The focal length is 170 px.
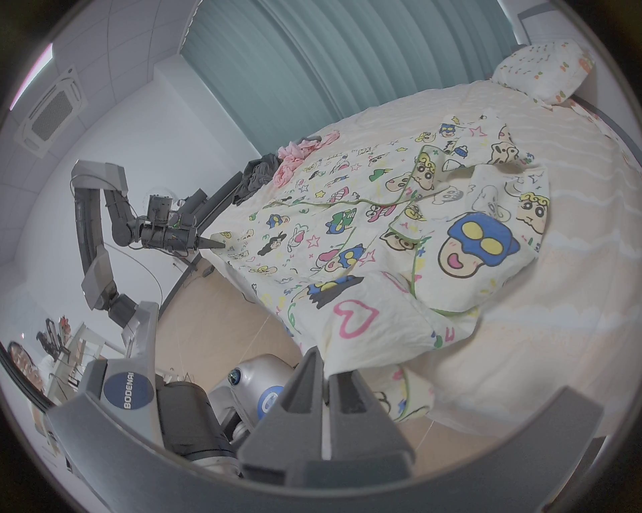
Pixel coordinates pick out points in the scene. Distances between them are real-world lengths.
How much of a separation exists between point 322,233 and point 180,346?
1.686 meters

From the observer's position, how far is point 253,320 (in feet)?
2.931

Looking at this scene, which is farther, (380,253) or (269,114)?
(269,114)

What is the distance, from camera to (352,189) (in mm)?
296

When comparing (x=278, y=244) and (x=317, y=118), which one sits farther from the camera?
(x=317, y=118)

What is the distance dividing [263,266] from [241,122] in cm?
287.0

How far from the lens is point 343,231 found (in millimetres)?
240

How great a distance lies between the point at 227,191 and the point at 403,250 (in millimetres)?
2800

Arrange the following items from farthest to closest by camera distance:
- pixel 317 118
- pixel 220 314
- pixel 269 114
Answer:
pixel 269 114 > pixel 317 118 > pixel 220 314

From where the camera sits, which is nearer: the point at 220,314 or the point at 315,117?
the point at 220,314

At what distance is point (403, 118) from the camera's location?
479 millimetres

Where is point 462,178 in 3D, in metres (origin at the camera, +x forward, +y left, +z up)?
(0.182, -0.194, 0.107)

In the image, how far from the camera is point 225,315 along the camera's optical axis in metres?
1.068

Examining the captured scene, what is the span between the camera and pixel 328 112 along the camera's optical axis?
4.729ft

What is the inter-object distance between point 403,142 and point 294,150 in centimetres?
56.5

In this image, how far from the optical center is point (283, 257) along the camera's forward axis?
27.8 cm

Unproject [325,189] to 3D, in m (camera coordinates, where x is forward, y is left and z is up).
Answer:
(0.358, -0.011, 0.144)

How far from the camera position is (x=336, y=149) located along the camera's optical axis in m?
0.563

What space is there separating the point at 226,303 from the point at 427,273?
4.432ft

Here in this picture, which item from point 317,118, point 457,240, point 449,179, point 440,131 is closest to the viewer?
point 457,240

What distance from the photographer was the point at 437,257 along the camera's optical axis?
109 mm

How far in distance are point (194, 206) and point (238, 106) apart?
1545 mm

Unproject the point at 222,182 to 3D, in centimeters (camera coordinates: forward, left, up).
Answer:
(234.4, 151.7, 115.8)
